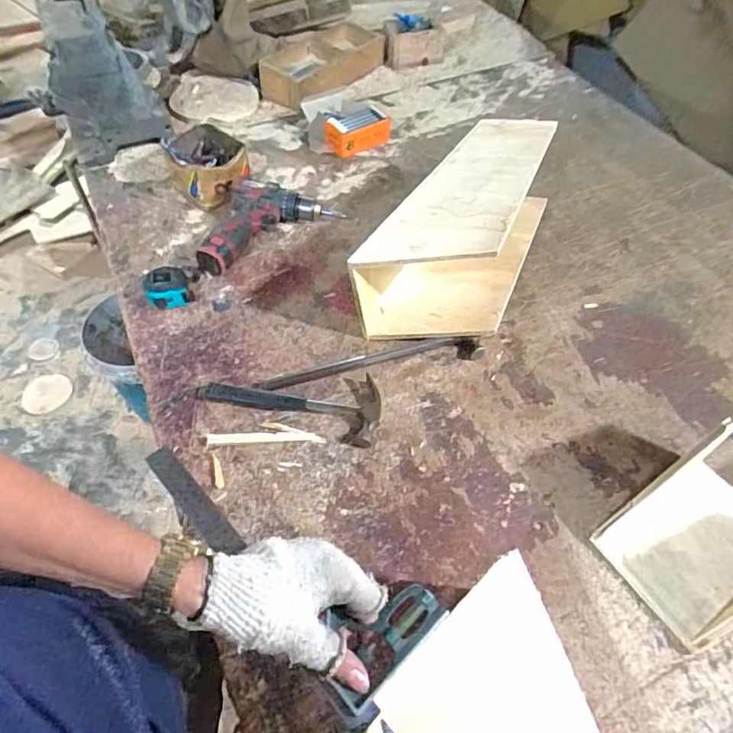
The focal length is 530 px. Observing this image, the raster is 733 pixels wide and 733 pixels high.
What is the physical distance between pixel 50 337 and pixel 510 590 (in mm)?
1663

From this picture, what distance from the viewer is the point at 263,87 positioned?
1.13 meters

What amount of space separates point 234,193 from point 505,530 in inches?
25.94

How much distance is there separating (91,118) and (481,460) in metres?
0.98

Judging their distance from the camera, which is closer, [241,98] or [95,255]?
[241,98]

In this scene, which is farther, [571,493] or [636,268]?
[636,268]

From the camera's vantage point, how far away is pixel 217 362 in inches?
28.31

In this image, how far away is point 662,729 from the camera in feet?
1.56

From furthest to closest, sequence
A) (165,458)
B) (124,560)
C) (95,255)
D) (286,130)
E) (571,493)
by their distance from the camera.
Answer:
(95,255), (286,130), (571,493), (165,458), (124,560)

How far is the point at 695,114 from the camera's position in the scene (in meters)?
1.34

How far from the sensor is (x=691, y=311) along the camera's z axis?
0.74m

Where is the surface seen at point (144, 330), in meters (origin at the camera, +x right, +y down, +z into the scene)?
(-0.319, -0.052, 0.758)

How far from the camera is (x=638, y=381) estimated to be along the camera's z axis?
68.6cm

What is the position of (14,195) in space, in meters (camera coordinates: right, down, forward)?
(-1.309, -0.636, 1.963)

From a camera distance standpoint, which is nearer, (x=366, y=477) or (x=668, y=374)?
(x=366, y=477)

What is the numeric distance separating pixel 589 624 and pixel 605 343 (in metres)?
0.36

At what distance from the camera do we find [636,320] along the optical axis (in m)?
0.74

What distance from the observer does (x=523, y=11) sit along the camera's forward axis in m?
1.50

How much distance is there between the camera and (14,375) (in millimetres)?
1556

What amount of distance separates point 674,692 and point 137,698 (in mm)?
468

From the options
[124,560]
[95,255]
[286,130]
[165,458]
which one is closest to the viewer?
[124,560]

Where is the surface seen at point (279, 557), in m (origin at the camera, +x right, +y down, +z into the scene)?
(-0.063, 0.139, 0.383)

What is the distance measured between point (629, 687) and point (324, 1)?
1297 mm
